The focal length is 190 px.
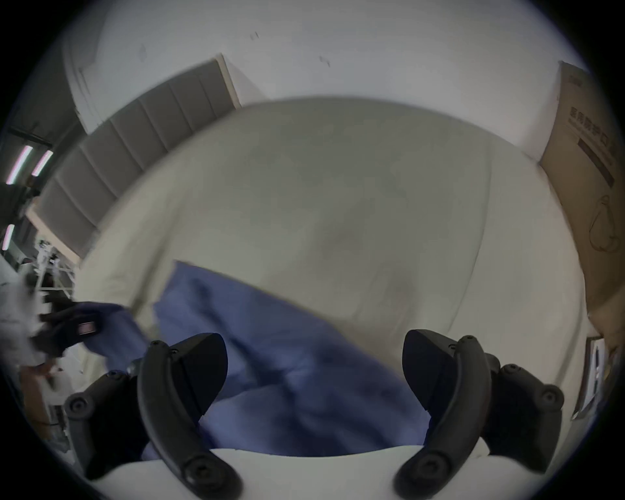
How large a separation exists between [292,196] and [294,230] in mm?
61

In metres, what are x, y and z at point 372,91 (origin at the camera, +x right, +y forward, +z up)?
(0.232, 0.519, 0.611)

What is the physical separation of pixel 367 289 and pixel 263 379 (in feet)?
0.389

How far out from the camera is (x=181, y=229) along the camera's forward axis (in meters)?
0.247

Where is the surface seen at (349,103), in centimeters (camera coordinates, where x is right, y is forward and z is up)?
(11.8, 45.9, 46.3)

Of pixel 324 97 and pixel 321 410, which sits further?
pixel 324 97

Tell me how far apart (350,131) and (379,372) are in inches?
15.95

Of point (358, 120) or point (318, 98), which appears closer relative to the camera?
point (358, 120)

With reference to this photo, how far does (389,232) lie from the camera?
184 millimetres

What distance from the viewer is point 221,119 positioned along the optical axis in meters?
0.680

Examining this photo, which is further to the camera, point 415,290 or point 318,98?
point 318,98

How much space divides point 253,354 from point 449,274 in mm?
195

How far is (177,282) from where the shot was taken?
193 millimetres

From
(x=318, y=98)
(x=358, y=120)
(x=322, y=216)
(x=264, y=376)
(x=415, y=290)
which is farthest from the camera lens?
(x=318, y=98)

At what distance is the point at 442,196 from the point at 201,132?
2.984ft

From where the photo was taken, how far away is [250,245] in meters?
0.204

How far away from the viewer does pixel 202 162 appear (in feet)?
1.255

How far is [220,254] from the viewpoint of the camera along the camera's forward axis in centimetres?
20.5

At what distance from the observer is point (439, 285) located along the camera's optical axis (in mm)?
145

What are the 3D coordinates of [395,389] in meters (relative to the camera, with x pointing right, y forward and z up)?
(0.064, 0.106, -0.107)

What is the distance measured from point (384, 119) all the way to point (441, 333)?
1.486 feet

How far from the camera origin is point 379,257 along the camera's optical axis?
0.561 ft

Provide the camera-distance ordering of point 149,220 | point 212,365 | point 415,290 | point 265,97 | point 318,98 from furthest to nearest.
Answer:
1. point 265,97
2. point 318,98
3. point 149,220
4. point 415,290
5. point 212,365
